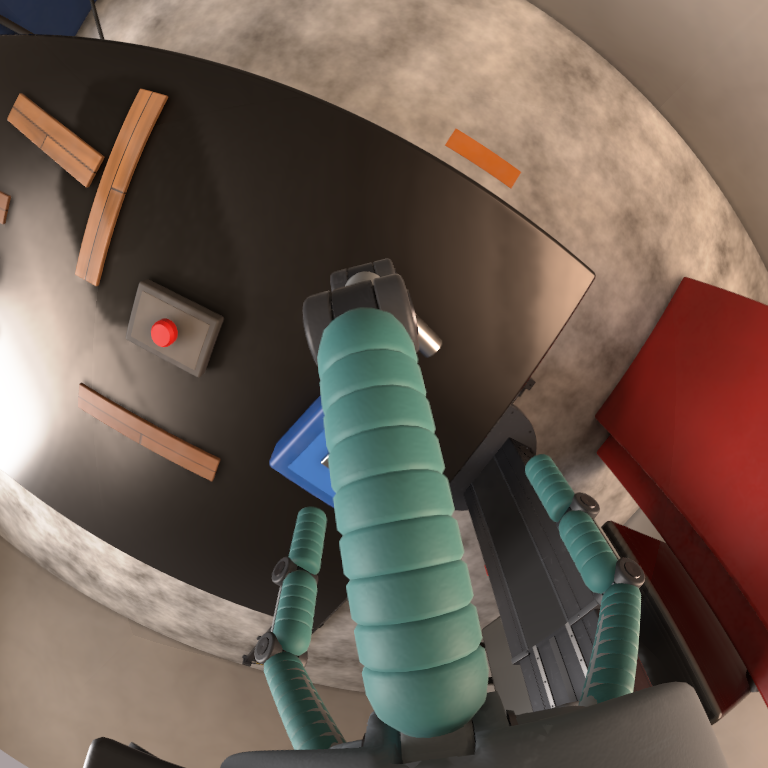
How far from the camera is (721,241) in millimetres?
1064

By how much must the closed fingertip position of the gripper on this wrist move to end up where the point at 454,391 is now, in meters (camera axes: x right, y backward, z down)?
(0.084, -0.331, -0.015)

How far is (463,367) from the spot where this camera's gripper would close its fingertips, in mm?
333

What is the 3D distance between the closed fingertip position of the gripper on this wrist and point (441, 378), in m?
0.330

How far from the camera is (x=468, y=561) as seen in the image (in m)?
1.724

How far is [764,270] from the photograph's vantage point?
1.106m

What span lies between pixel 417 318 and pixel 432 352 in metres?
0.045

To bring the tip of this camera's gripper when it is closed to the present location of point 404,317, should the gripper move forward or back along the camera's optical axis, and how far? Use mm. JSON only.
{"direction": "back", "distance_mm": 115}

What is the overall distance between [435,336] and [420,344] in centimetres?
2.2

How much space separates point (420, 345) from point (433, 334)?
21 mm

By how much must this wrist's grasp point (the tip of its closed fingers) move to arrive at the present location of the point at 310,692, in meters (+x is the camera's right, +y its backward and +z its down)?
(-0.038, 0.080, 0.078)

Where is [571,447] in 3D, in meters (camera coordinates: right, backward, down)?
(0.809, -1.448, 0.274)

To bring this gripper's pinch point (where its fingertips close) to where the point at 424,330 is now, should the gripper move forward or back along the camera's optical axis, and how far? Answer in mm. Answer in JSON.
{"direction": "forward", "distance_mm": 265}

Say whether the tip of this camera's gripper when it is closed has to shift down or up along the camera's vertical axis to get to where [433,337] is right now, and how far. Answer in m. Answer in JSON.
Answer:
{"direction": "up", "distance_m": 0.082}

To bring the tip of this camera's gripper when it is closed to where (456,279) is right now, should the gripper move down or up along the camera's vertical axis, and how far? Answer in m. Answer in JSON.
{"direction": "up", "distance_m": 0.155}

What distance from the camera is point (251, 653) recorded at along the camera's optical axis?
2.116 m

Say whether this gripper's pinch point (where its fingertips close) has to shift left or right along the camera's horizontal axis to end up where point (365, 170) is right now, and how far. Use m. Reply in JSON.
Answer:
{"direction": "left", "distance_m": 0.034}

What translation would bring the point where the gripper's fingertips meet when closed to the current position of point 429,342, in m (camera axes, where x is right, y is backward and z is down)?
(0.042, -0.269, -0.076)

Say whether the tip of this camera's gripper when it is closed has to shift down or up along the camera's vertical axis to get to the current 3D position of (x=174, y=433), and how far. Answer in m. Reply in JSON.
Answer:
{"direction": "down", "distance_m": 0.052}

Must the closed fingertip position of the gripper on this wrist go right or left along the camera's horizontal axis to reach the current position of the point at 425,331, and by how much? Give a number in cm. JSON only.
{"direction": "right", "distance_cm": 3.7}
